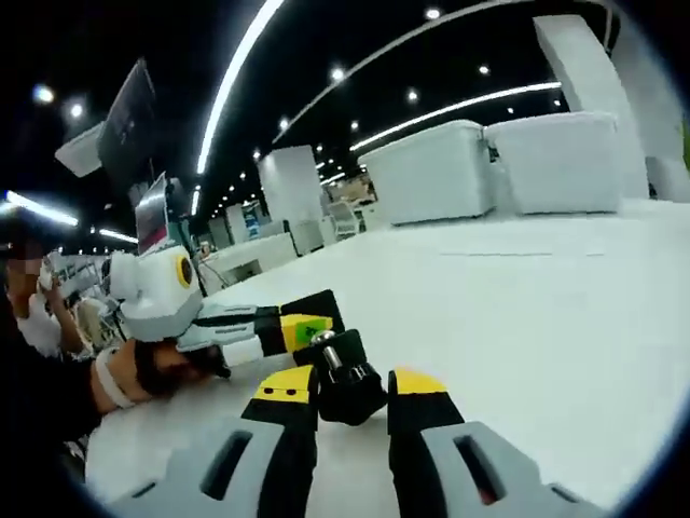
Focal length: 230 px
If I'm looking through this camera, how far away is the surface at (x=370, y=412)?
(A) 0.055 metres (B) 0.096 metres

B

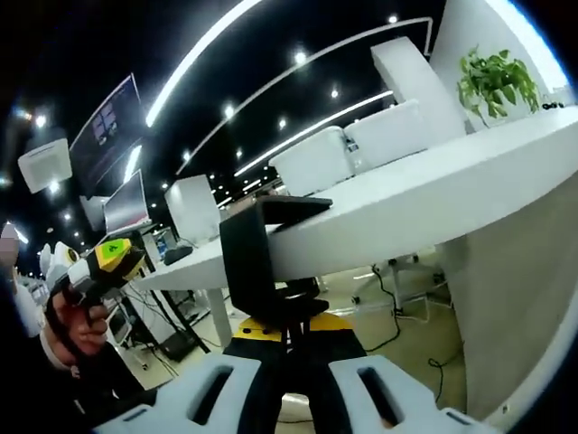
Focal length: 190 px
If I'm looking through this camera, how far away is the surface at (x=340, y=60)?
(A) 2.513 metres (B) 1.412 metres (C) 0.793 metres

A

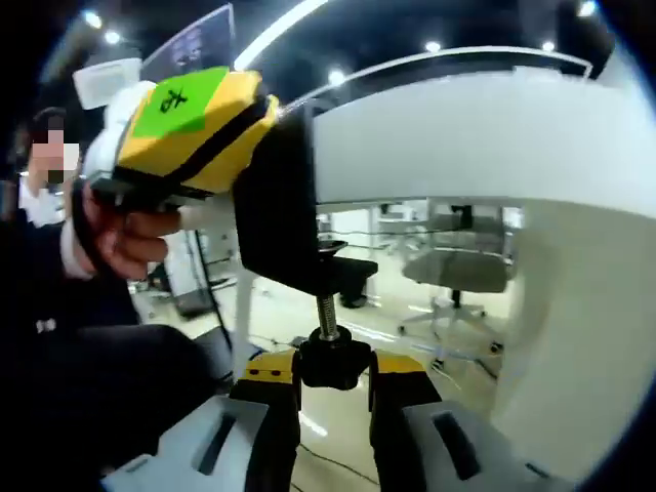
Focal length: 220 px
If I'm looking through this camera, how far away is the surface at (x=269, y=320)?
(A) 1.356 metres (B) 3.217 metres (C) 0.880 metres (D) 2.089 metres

A

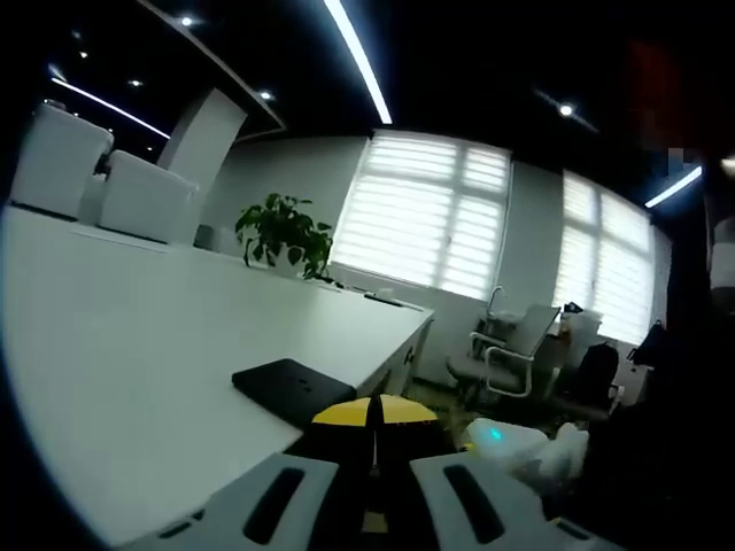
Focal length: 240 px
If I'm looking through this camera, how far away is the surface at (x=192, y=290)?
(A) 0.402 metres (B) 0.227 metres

B

